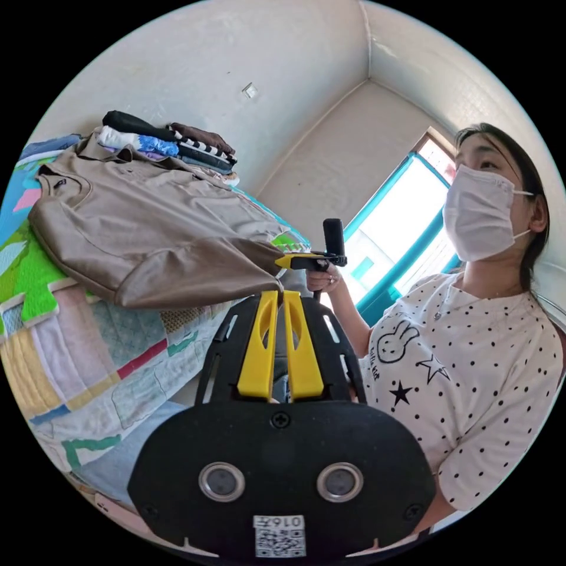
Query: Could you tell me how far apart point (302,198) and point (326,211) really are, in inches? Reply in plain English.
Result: Going straight from point (302,198) to point (326,211) covers 11.6 in.
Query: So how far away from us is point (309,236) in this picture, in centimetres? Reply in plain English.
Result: The distance from the camera to point (309,236) is 173.1 cm.
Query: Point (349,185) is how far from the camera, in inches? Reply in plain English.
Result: Seen from the camera, point (349,185) lies at a depth of 57.8 in.
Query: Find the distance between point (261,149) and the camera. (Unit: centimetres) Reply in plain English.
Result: The depth of point (261,149) is 117.8 cm.
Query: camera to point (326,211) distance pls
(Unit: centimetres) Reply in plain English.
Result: Looking through the camera, point (326,211) is about 161.1 cm away.
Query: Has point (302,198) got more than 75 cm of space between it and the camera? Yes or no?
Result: Yes
